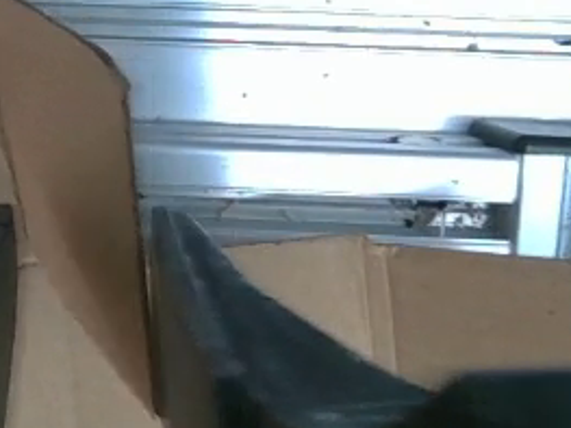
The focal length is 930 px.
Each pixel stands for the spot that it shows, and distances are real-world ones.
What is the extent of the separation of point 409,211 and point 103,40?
8.1 cm

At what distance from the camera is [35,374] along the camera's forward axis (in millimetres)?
188

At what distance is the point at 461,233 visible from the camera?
223 mm

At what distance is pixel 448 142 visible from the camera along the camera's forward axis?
233 millimetres

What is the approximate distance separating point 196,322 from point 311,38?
0.14m

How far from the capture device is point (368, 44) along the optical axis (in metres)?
0.23

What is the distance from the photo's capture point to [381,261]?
0.616 feet

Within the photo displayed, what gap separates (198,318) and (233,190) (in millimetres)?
130

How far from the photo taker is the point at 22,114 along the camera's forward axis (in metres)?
0.16

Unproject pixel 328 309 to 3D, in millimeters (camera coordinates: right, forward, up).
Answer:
(7, 189, -18)

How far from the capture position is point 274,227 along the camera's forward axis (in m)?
0.23

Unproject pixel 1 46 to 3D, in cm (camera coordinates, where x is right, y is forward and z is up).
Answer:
(-5.0, 15.7, 2.9)

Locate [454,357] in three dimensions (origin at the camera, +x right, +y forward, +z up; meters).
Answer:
(0.029, 0.182, -0.025)

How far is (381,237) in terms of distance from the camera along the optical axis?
0.741 feet

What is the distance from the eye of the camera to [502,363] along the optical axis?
17.8 cm
